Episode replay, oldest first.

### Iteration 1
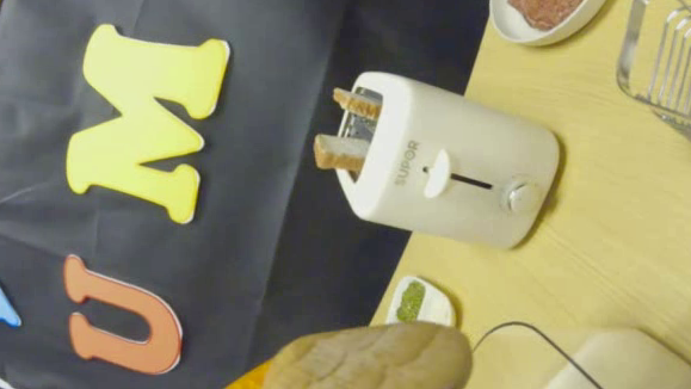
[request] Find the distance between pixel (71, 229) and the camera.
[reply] 66.9 centimeters

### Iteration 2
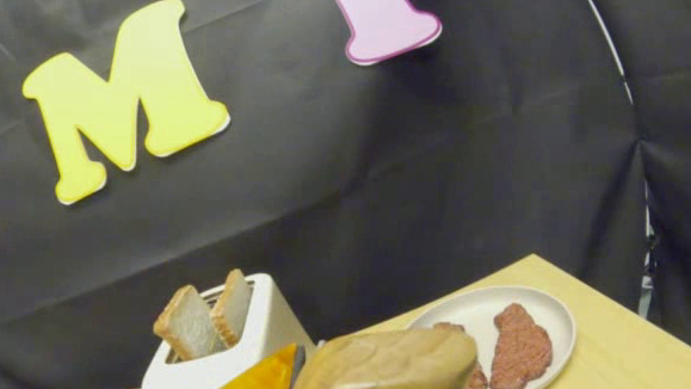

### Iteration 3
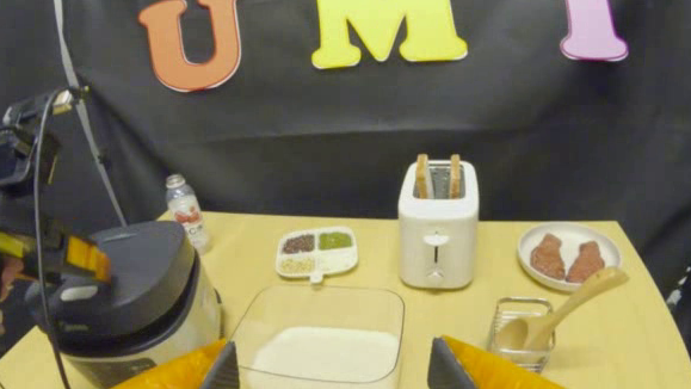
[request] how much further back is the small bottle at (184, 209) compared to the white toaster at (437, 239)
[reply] 19.0 centimeters
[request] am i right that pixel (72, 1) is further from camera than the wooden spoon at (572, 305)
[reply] yes
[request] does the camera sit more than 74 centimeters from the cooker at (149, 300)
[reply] no

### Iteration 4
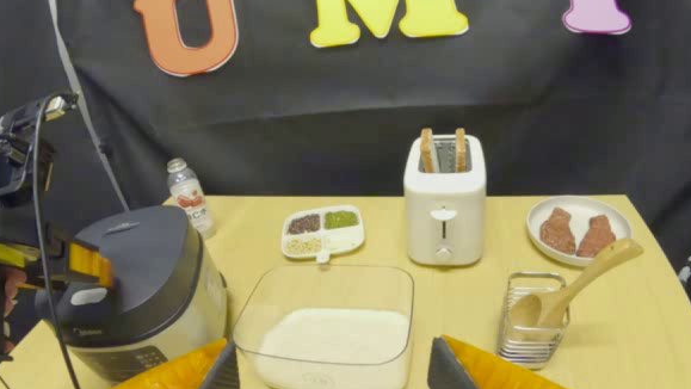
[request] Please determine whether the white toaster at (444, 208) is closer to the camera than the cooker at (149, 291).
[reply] no
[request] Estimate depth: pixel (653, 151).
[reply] 73.4 centimeters
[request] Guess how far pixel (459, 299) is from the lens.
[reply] 54.5 centimeters
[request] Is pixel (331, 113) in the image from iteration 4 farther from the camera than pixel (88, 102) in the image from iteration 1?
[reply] yes
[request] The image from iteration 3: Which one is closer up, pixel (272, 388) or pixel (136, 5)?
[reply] pixel (272, 388)
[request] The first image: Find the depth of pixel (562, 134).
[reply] 32.2 centimeters
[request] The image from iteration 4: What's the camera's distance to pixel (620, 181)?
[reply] 80.0 centimeters
